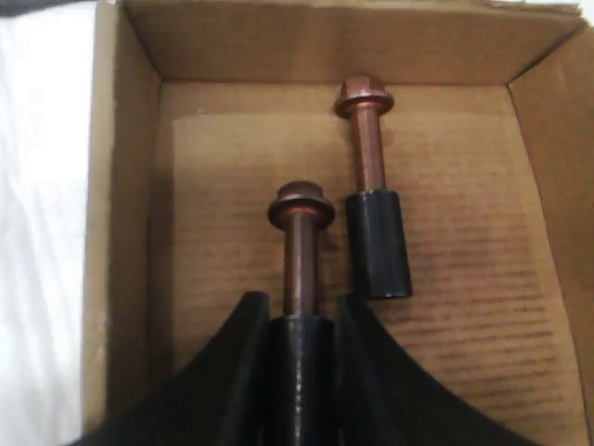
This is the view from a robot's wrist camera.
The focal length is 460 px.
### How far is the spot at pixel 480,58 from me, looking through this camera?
6.4 in

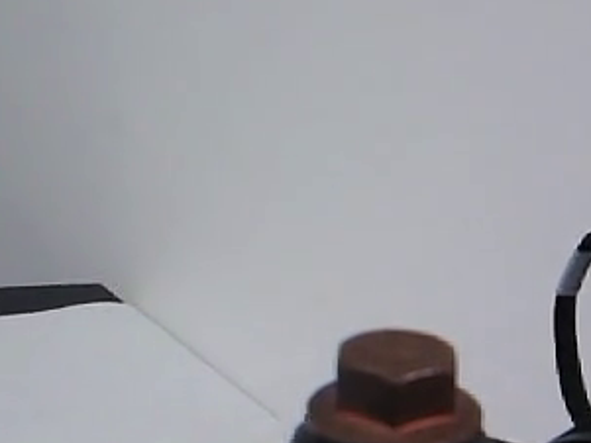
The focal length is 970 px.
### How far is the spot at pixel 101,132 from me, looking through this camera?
33.4 in

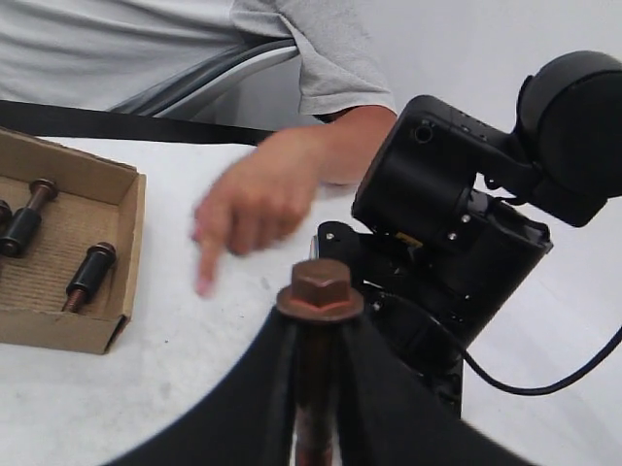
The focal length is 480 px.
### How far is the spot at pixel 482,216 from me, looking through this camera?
10.0 in

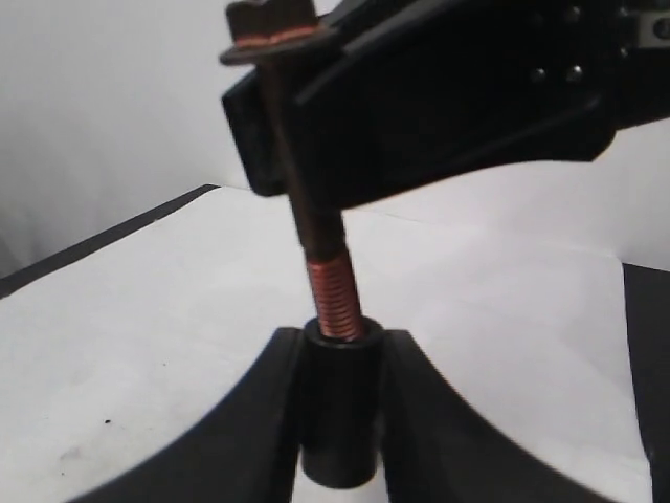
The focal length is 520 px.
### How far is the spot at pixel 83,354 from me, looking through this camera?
17.9 in

